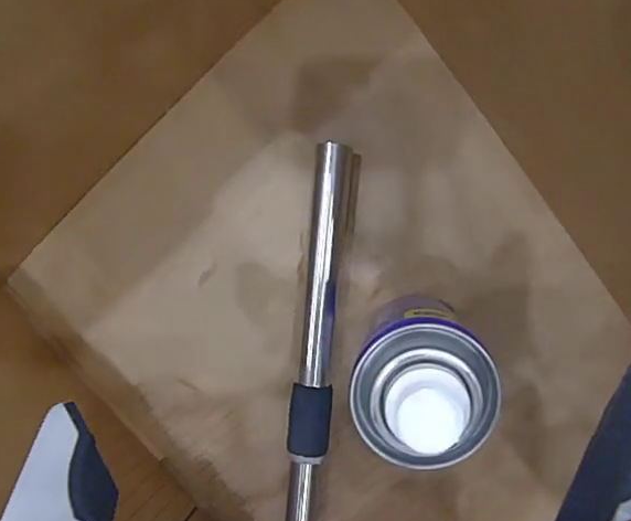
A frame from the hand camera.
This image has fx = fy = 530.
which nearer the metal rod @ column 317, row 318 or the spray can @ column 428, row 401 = spray can
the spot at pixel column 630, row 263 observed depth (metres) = 0.183
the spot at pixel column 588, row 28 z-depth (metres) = 0.121
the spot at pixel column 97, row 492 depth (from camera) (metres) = 0.102
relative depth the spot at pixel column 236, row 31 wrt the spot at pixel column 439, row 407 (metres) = 0.100
